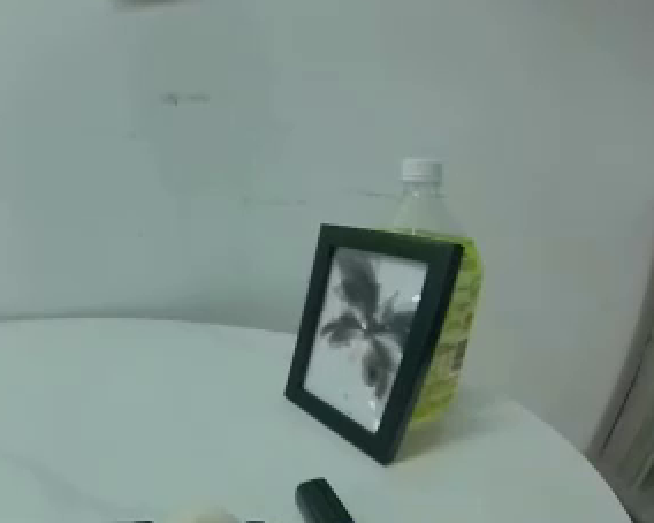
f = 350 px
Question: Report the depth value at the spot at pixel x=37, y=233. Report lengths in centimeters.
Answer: 43.8 centimeters

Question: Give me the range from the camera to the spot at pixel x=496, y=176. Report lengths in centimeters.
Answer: 60.7 centimeters

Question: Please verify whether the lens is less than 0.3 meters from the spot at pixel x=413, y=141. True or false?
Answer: False

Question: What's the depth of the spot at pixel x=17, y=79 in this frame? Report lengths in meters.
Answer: 0.397 meters

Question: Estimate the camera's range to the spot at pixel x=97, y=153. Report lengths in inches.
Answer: 17.7 inches

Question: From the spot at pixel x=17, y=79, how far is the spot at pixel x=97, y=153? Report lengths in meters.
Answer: 0.192 meters

